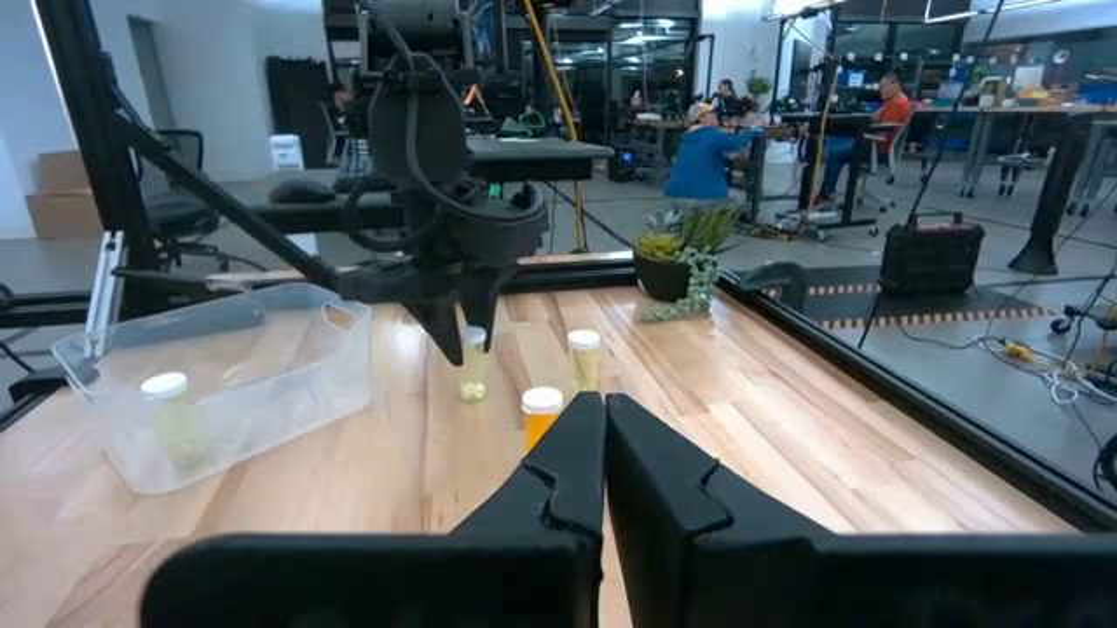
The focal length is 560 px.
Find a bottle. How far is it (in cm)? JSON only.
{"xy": [472, 375], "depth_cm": 50.1}
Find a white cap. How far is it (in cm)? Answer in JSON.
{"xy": [168, 384], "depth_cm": 36.5}
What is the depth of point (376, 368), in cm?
56.3
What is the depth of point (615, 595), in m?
0.31
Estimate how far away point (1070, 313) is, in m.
3.08
